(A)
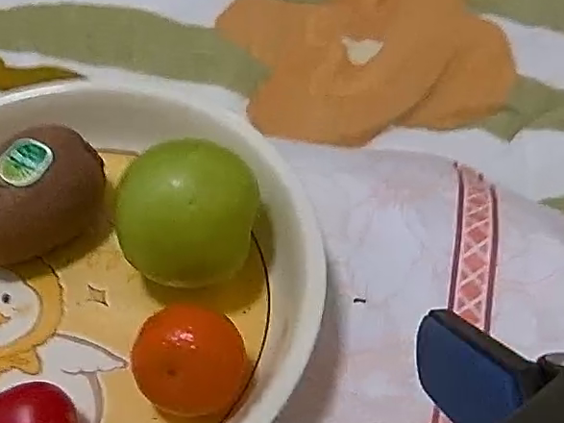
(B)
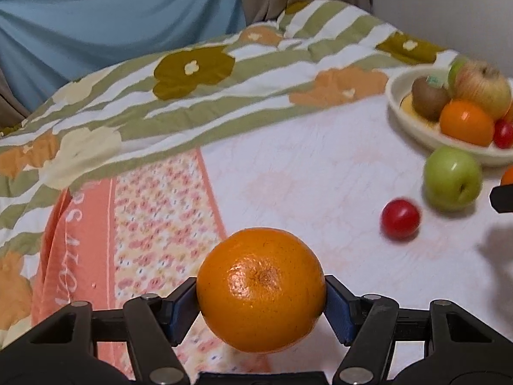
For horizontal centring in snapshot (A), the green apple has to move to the right.
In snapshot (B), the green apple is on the right.
